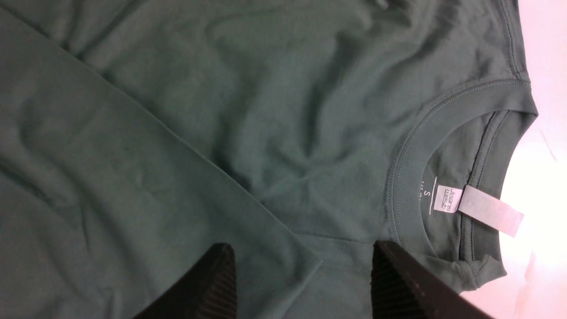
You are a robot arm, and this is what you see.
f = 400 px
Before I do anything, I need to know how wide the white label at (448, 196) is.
1.9 cm
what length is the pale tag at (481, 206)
4.7 cm
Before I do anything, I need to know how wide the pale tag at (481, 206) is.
2.2 cm
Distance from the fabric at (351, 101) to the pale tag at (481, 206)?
13.0 cm
